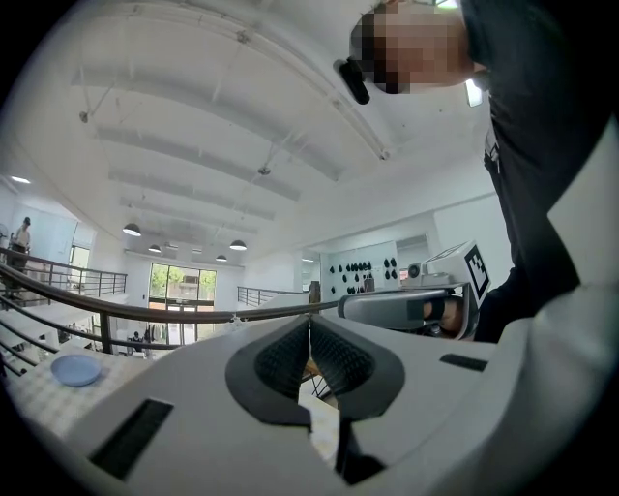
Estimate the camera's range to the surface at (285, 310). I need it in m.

1.21m, roughly.

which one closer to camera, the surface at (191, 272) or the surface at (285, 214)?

The surface at (285, 214), by the look of it.

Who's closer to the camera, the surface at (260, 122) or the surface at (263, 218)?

The surface at (260, 122) is nearer.

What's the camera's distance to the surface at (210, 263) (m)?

Approximately 6.22m.

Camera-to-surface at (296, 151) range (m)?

It's 2.47m away.

